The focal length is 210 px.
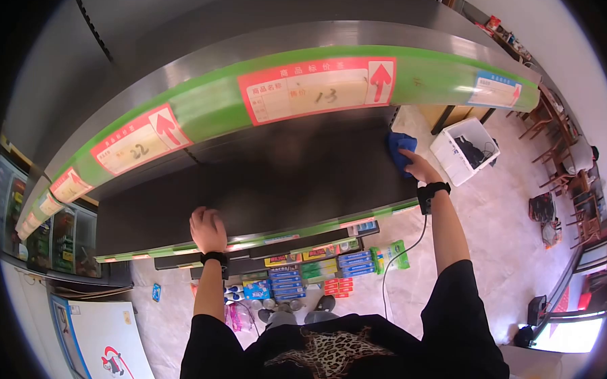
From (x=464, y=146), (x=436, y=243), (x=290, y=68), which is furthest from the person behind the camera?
(x=464, y=146)

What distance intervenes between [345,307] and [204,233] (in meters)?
1.089

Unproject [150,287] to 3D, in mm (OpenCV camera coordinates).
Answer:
(-1370, 846, 1307)

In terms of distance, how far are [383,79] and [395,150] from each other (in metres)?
0.468

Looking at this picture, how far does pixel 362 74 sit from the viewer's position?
0.334 feet

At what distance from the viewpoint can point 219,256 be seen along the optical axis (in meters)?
0.433

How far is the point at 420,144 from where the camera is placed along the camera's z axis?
167.4 centimetres

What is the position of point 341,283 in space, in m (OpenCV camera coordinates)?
(0.235, 0.595, 1.207)

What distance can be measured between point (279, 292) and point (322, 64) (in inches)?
52.73

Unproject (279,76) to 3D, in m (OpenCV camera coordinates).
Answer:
(-0.013, -0.060, 0.098)

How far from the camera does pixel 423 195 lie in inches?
16.71

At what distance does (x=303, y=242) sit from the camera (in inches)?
33.73

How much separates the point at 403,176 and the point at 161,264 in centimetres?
114.9

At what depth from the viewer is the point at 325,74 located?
0.330 feet

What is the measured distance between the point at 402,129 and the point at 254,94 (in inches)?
71.68

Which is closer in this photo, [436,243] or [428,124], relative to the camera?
[436,243]

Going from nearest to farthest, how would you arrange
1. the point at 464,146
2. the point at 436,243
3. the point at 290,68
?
1. the point at 290,68
2. the point at 436,243
3. the point at 464,146

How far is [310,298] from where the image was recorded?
118.4 cm

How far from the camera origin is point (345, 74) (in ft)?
0.333

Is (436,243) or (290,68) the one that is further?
(436,243)

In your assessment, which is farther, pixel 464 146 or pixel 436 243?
pixel 464 146

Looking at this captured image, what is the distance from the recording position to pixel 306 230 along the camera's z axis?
0.490 metres

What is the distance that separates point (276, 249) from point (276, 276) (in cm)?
48.5
